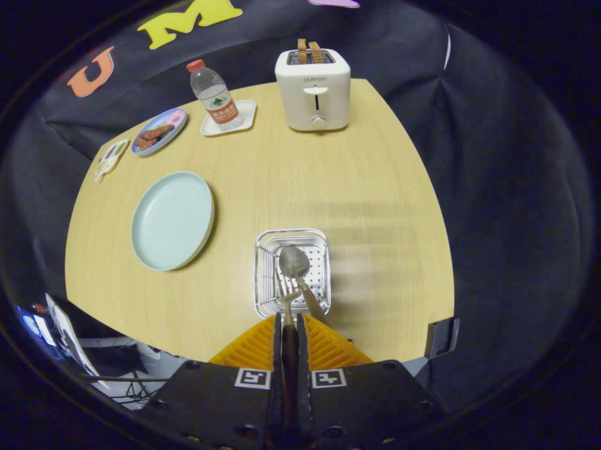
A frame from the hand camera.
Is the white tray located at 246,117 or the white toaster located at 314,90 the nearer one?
The white toaster.
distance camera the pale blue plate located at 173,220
~33.5cm.
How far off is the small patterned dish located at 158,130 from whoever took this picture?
~40.4cm.
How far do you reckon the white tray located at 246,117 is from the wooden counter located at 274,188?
~25.0cm.
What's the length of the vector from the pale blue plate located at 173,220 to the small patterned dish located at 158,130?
~34.9cm.
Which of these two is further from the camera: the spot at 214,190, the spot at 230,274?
The spot at 214,190.
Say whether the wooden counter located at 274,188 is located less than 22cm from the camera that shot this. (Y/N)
N.
